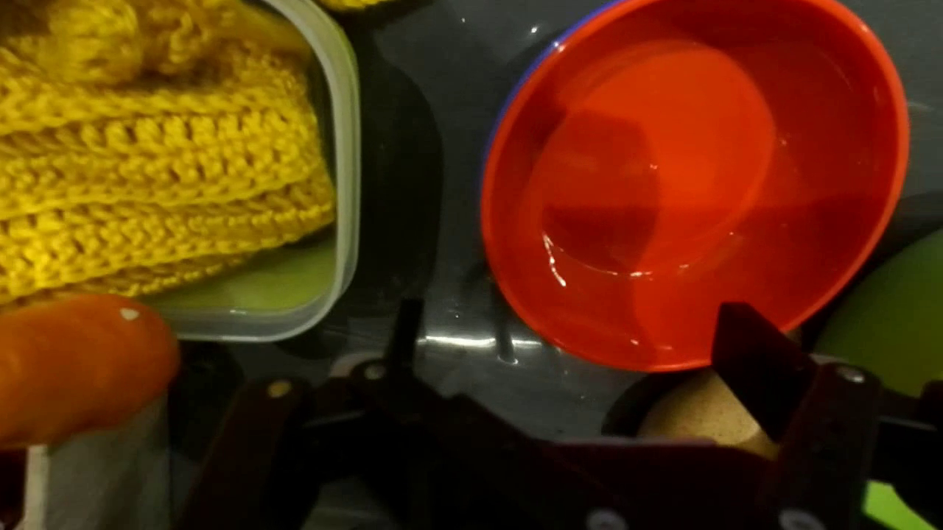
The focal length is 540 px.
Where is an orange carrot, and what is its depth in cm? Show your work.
Pixel: (82, 368)
Edge pixels: (74, 294), (94, 429)
Span in the image = √((94 − 74)² + (429 − 294)²) = 136 px
Actual span ≈ 3.6 cm
Distance = focal length × actual span ÷ span in the image = 540 × 3.6 ÷ 136 = 14.3 cm
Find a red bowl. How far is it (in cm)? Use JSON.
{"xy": [663, 169], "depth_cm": 21.8}
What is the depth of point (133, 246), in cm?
16.8
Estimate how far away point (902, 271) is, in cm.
20.9
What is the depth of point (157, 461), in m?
0.282
